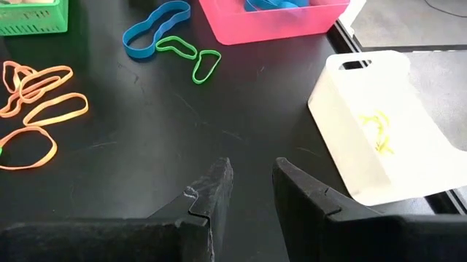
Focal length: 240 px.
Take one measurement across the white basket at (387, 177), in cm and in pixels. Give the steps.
Physical span: about 14.0 cm
Edge pixels: (330, 152), (423, 108)
Span in the image = sqrt((423 - 330)^2 + (152 - 108)^2) = 103 px
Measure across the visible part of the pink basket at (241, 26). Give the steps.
Physical span: about 23.6 cm
Edge pixels: (209, 22), (334, 22)
Span in the image = 334 - 209 = 125 px
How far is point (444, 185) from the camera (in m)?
0.241
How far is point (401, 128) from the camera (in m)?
0.344
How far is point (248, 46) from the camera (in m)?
0.418
